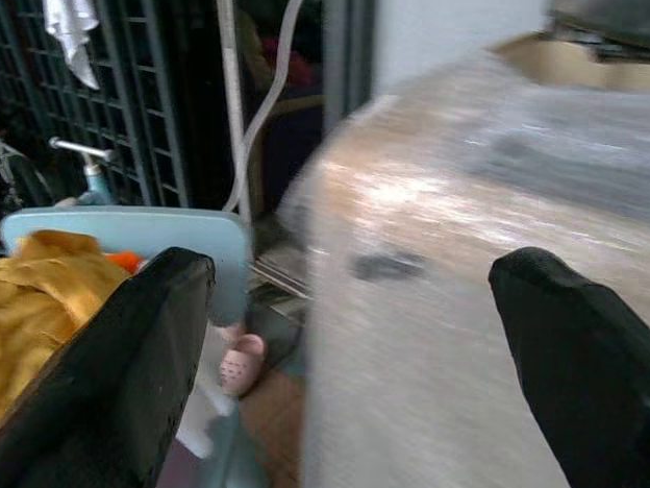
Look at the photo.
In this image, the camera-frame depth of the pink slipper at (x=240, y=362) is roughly 107 cm.
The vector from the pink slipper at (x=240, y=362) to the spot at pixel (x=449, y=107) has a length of 92 cm.
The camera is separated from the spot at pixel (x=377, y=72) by 87 cm.
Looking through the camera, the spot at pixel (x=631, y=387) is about 6 cm away.
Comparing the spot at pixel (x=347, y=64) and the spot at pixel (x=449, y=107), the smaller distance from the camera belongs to the spot at pixel (x=449, y=107).
